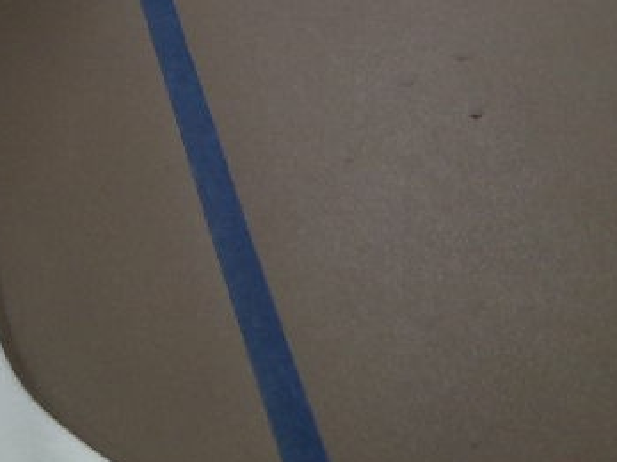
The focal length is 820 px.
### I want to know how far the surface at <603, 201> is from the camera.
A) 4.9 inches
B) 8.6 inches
B

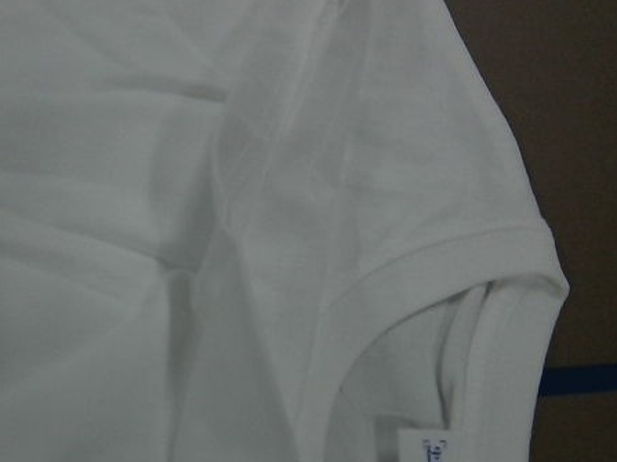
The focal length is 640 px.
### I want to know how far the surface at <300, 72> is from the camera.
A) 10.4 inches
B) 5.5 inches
A

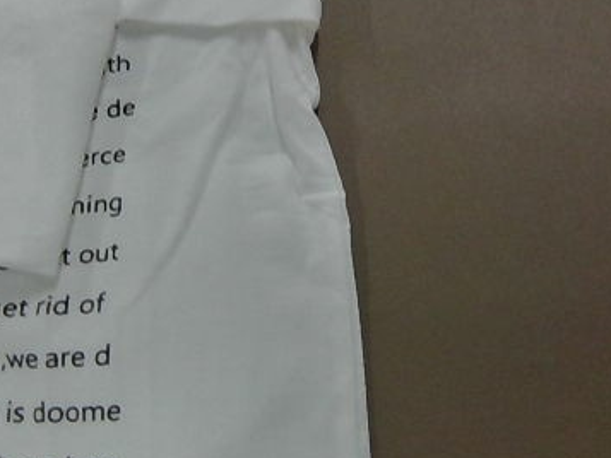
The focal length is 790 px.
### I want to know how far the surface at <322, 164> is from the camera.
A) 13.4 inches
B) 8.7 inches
A

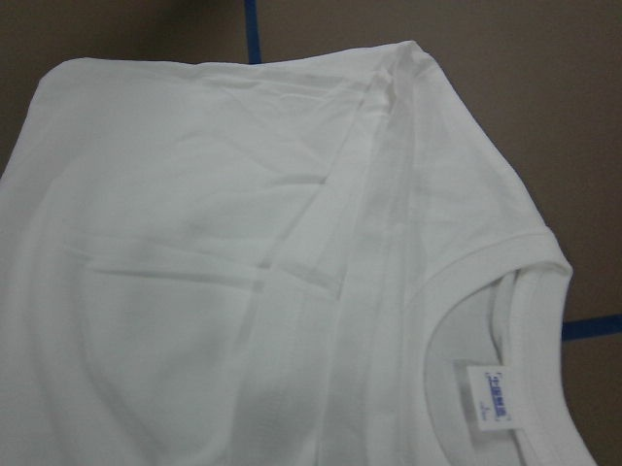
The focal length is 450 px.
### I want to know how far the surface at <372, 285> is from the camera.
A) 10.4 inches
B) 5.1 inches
A

